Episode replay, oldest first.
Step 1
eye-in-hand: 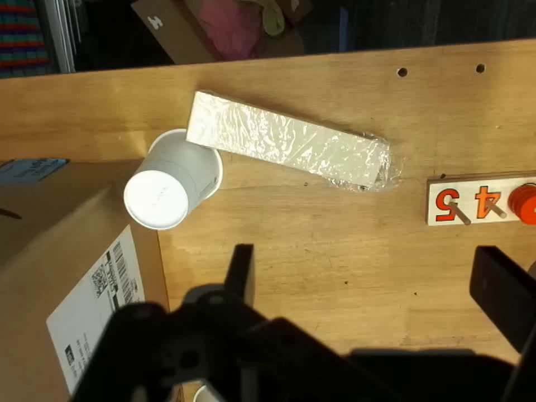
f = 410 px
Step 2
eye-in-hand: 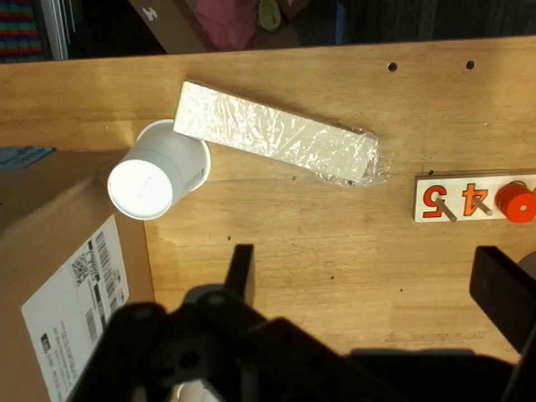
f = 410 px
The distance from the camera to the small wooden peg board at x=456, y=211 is 0.480 m.
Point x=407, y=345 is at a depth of 0.559 m.
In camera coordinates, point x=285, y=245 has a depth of 0.515 m.
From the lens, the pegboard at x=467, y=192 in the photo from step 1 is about 0.469 m away.
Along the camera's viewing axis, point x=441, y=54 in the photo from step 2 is 0.418 m out.
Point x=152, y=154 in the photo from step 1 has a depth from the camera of 0.436 m.
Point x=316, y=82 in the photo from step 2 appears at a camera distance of 0.439 m.
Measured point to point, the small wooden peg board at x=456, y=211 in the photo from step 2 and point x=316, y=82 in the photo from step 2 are 0.226 m apart.
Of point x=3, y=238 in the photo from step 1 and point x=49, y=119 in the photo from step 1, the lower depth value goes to point x=3, y=238 in the photo from step 1.
